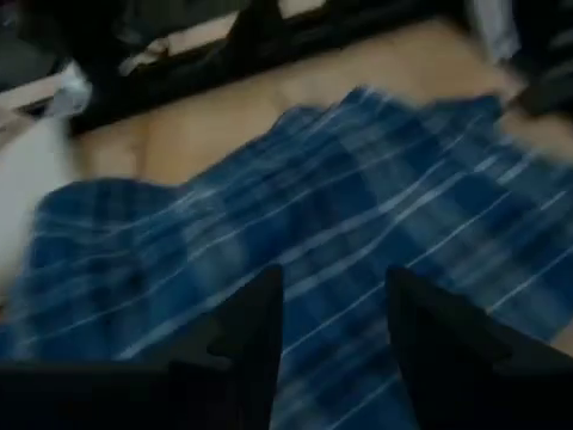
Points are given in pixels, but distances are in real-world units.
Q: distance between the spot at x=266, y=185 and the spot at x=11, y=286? 0.194 m
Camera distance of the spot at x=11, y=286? 0.279 m
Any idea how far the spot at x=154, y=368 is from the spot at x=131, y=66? 0.436 m
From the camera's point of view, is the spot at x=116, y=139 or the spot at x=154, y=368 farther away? the spot at x=116, y=139
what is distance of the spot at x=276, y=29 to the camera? 0.404 m
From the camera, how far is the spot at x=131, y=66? 0.408 m
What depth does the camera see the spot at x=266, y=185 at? 0.276 m
